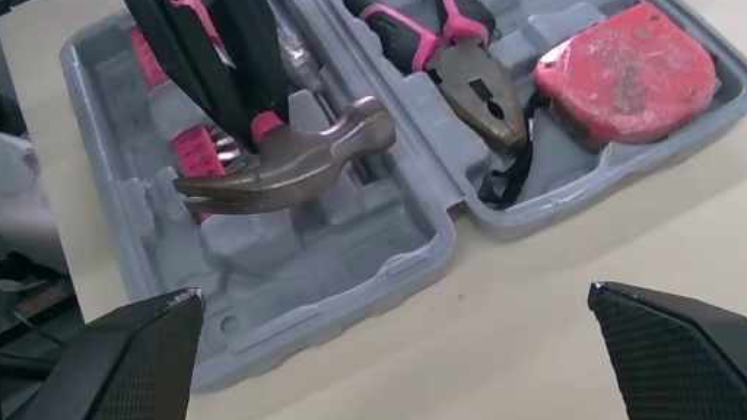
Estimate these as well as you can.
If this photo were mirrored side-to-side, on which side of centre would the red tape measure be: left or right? Left.
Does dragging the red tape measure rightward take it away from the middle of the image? Yes.
